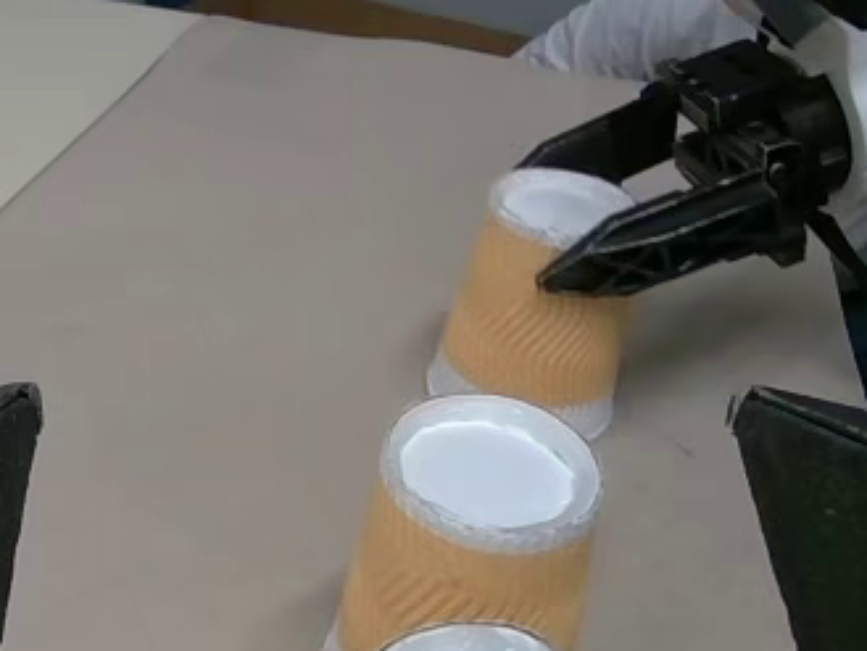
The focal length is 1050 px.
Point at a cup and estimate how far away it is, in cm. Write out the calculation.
Position in the image: (515, 341)
Edges: (471, 273), (625, 317)
Span in the image = √((625 − 471)² + (317 − 273)²) = 160 px
True span ≈ 5.6 cm
Distance from the camera = focal length × true span ÷ span in the image = 1050 × 5.6 ÷ 160 = 36.8 cm
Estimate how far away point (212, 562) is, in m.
0.320
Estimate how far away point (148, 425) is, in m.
0.370
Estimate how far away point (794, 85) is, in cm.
34.3
